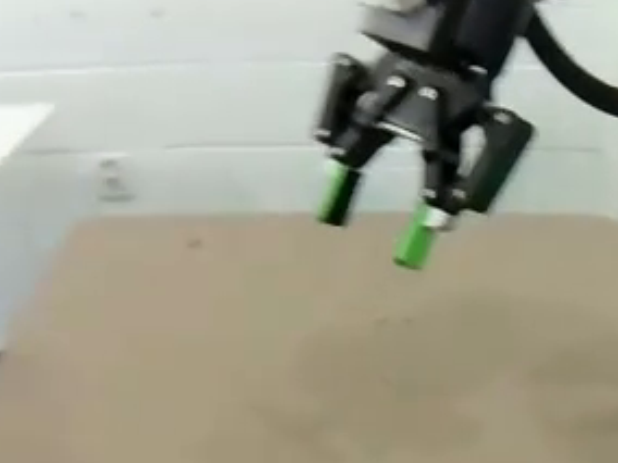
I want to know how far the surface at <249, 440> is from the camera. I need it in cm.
Roughly 49.7 cm from the viewpoint.
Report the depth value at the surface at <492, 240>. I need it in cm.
Estimated at 75.9 cm.
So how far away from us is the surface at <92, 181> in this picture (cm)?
The depth is 170.3 cm.
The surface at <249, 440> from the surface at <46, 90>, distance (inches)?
Just about 51.6 in.
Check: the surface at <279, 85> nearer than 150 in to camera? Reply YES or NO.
YES
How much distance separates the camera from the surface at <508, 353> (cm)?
That's 58.6 cm.
